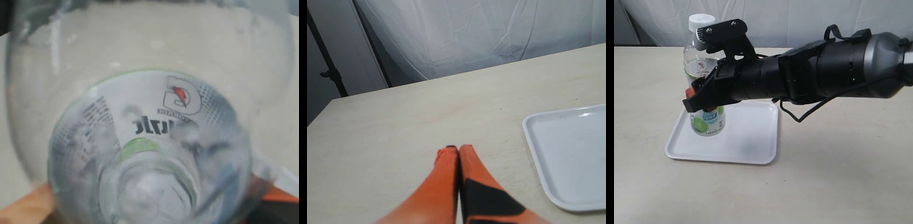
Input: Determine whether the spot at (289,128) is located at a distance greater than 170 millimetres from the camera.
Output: yep
